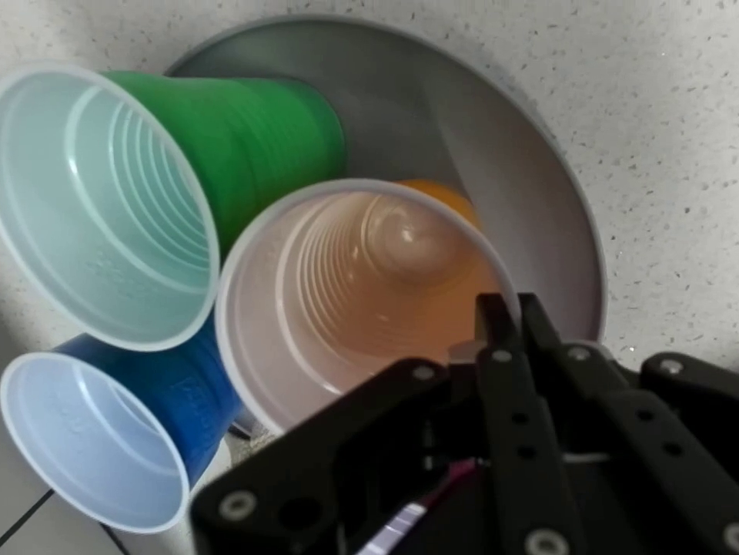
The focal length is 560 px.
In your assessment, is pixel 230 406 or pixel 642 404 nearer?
pixel 642 404

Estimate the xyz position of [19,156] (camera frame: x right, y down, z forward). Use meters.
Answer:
(-0.110, -0.038, 0.185)

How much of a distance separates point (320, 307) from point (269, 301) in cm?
2.4

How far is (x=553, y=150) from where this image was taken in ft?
0.732

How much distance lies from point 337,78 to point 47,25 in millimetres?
162

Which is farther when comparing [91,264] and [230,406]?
[230,406]

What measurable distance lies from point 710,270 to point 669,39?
4.00 inches

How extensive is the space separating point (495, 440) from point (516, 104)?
167 millimetres

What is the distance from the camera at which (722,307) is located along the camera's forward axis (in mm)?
247

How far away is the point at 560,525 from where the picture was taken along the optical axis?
70 millimetres

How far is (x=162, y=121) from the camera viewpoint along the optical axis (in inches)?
5.98

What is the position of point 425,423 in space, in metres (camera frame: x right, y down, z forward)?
(0.012, 0.030, 0.116)

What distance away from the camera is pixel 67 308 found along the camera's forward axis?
198 millimetres

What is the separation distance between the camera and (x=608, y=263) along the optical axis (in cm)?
25.5

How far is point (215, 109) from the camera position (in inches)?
6.95

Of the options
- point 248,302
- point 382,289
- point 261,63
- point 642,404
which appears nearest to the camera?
point 642,404

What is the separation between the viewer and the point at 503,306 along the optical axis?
15.6cm

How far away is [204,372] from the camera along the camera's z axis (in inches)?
9.71

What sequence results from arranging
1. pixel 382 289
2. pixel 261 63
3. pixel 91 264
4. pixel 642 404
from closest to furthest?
pixel 642 404, pixel 91 264, pixel 382 289, pixel 261 63

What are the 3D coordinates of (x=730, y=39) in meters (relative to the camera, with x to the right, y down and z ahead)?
(0.135, -0.089, 0.200)

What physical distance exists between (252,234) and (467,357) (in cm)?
7.4

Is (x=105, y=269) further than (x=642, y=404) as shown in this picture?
Yes

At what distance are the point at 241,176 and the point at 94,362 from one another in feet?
0.320
